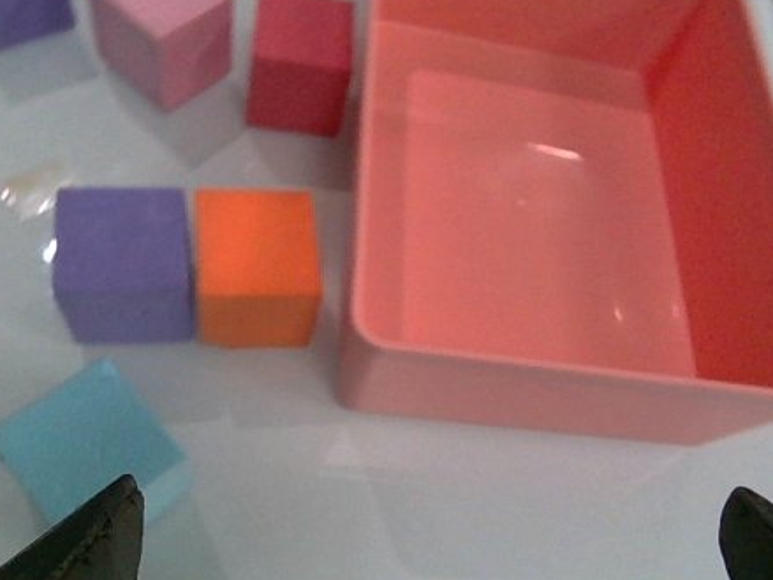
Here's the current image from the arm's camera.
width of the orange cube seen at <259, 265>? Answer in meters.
0.057 meters
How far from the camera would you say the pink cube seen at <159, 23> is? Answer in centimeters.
38.2 centimeters
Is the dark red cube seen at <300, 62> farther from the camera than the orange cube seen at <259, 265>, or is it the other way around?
The dark red cube
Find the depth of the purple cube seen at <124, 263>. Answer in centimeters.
30.7 centimeters
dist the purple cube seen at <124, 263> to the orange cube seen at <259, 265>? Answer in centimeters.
6.0 centimeters
